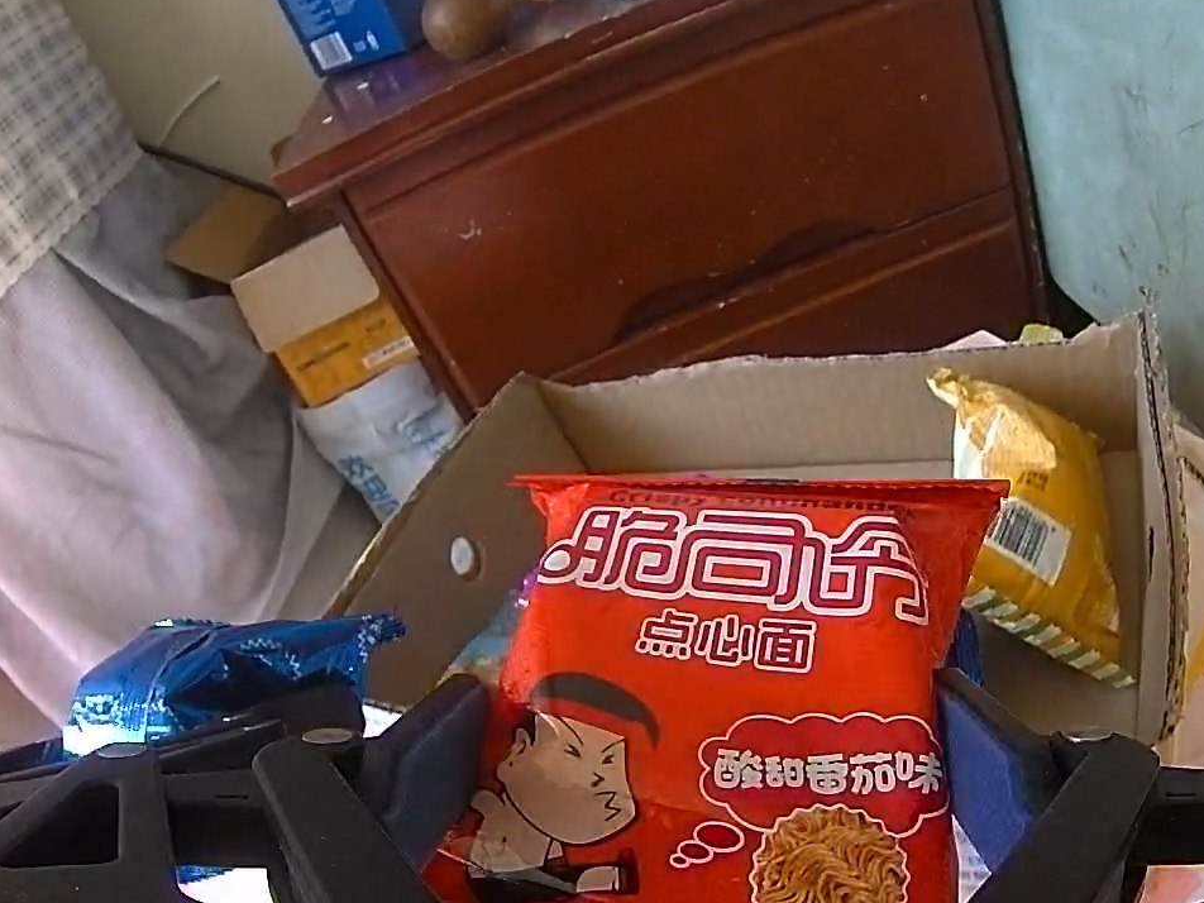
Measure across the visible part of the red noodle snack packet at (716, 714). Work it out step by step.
Real size ≈ 6.0 cm
Edges: (496, 701), (938, 728)
Apparent size = √((938 - 496)² + (728 - 701)²) = 443 px
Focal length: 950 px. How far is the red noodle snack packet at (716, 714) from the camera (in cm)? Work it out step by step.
Depth = focal length · real size / apparent size = 950 · 6.0 / 443 = 12.9 cm
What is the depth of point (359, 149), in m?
0.514
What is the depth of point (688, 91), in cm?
55.0
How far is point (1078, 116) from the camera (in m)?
0.540
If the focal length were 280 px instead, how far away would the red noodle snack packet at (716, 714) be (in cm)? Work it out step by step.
Depth = focal length · real size / apparent size = 280 · 6.0 / 443 = 3.8 cm
